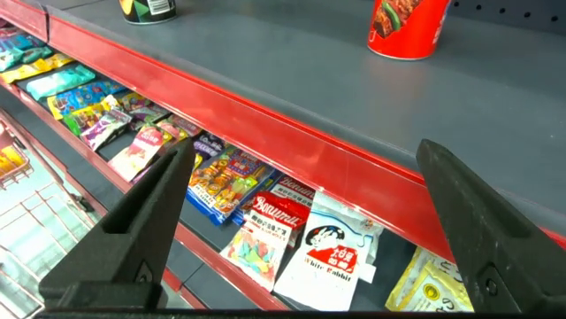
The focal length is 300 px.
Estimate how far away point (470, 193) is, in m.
0.097
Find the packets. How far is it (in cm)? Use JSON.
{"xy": [261, 213], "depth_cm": 61.0}
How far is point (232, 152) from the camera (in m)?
0.755
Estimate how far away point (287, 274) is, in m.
0.543
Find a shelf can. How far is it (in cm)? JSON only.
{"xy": [407, 21], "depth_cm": 25.8}
